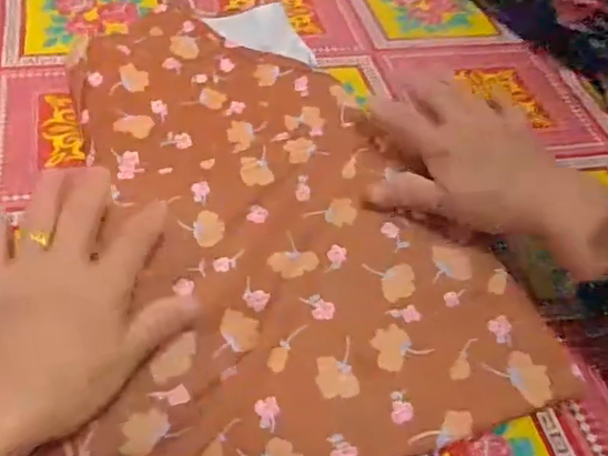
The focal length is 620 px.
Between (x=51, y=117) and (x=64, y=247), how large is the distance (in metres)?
0.185

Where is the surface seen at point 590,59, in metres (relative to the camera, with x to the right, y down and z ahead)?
(0.249, -0.147, 0.557)

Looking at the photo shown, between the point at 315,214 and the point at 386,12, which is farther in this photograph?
the point at 386,12

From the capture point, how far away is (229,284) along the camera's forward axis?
1.230ft

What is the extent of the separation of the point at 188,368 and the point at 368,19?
1.304 ft

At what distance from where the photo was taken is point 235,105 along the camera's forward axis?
47.0cm

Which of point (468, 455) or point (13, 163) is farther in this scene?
point (13, 163)

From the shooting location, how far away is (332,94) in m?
0.503

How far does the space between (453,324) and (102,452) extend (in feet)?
0.696

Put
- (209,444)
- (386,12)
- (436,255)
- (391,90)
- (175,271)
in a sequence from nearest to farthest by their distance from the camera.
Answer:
1. (209,444)
2. (175,271)
3. (436,255)
4. (391,90)
5. (386,12)

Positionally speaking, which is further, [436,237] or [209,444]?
[436,237]

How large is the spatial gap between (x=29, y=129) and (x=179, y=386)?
0.241 metres

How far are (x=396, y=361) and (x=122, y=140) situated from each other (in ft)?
0.812

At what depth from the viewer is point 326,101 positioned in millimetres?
498

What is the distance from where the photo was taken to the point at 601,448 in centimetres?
34.3

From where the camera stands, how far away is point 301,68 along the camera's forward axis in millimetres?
521

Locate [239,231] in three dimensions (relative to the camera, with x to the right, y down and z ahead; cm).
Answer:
(-4.2, 0.2, 40.1)

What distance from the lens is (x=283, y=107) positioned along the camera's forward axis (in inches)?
19.44

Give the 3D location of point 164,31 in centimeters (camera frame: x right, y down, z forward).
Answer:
(-12.0, -16.9, 53.8)

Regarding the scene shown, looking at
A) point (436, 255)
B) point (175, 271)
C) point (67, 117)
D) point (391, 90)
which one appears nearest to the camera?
point (175, 271)

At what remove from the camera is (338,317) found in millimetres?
376

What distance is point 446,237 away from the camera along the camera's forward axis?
42.1cm

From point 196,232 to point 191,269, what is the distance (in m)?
0.035
